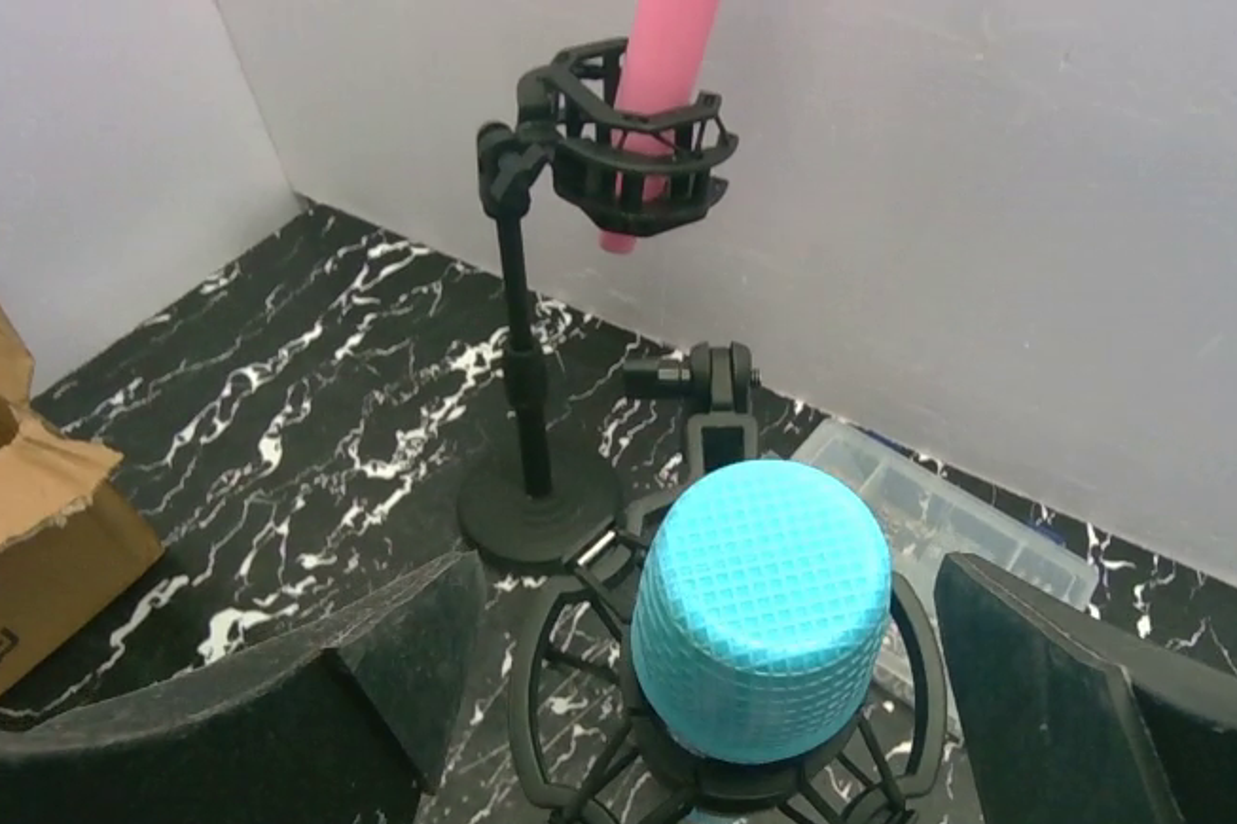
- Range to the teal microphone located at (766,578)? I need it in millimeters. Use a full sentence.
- From the lens, the teal microphone located at (766,578) is about 120 mm away.
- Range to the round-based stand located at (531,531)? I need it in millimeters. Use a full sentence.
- From the lens, the round-based stand located at (531,531) is about 525 mm away.
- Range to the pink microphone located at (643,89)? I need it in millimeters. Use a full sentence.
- From the lens, the pink microphone located at (643,89) is about 359 mm away.
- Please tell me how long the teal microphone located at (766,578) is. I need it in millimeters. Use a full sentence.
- The physical length of the teal microphone located at (766,578) comes to roughly 52 mm.
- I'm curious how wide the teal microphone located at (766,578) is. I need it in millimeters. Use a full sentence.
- From the image, the width of the teal microphone located at (766,578) is estimated at 37 mm.
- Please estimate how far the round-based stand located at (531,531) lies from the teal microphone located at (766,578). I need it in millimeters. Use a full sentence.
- The segment joining the round-based stand located at (531,531) and the teal microphone located at (766,578) has a length of 425 mm.
